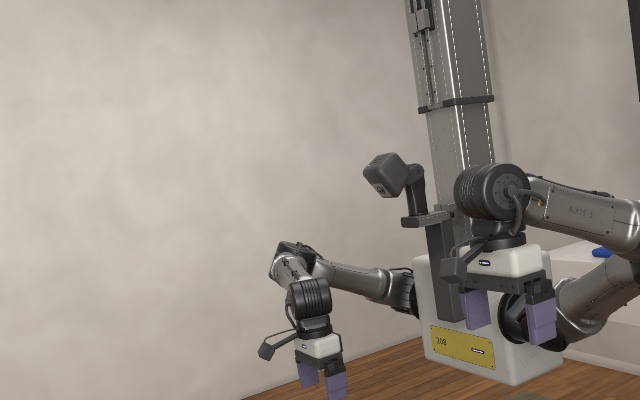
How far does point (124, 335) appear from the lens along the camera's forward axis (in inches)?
120.10

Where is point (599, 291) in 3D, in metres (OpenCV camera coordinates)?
(0.472, 0.155, 0.954)

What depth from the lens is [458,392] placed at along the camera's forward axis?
9.890ft

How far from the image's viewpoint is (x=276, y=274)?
4.151ft

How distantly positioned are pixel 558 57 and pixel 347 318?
236.8 centimetres

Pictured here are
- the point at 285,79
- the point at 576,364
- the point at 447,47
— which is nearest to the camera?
the point at 447,47

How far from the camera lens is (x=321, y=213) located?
3.68 m

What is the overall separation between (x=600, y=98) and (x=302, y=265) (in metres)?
3.28

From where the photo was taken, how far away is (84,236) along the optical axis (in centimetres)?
296.6

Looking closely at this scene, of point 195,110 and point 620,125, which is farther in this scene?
point 620,125

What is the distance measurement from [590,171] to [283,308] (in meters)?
2.33

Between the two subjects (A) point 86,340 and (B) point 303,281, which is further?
(A) point 86,340

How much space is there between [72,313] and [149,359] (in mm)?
486

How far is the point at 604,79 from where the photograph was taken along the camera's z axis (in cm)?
375.1

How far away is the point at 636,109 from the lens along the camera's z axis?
3.60 meters

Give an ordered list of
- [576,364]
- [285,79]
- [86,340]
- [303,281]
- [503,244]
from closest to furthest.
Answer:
[503,244]
[303,281]
[86,340]
[576,364]
[285,79]

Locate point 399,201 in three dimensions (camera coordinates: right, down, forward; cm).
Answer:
(56.3, 1.1, 400.3)

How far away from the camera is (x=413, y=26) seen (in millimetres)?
1329

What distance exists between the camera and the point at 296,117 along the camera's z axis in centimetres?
361.4

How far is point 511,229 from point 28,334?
2794mm

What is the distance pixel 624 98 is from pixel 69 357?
3653mm

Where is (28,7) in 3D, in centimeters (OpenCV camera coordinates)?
(-148.0, -97.8, 286.9)

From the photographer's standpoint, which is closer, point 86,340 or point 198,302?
point 86,340
